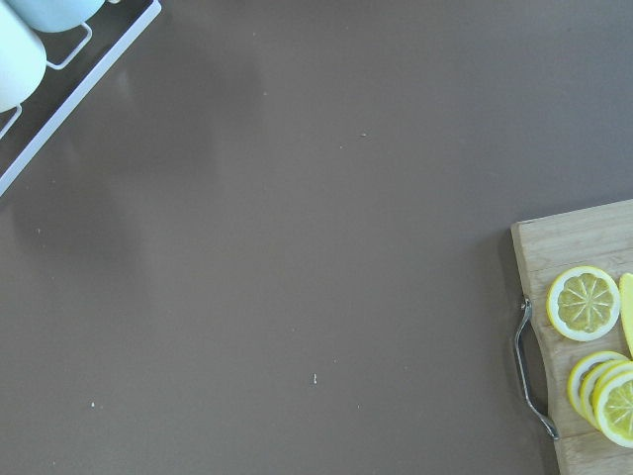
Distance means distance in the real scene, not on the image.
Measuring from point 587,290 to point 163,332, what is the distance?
1.125 ft

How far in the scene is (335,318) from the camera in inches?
15.09

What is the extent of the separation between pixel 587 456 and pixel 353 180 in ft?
0.943

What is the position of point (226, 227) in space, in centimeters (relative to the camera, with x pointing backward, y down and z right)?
(-38.7, -1.1, -7.6)

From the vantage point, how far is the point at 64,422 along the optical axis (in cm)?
38.4

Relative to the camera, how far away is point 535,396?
0.378 metres

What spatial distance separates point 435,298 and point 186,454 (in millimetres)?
244

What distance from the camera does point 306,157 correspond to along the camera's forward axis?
0.388 metres

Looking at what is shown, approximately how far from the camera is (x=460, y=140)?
0.387 meters

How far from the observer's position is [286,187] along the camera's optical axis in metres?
0.388

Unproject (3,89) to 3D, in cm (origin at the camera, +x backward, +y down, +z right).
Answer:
(-29.3, -9.7, -20.1)

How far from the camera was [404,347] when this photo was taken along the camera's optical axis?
15.04 inches

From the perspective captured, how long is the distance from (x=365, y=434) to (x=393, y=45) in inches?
12.88

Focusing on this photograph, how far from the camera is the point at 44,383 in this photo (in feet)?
1.263

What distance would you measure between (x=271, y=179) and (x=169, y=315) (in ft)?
0.466

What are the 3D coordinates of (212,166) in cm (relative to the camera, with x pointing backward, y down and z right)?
(-38.9, -6.2, -8.9)

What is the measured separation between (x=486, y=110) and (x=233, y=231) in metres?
0.235

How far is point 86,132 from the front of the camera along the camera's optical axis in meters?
0.392
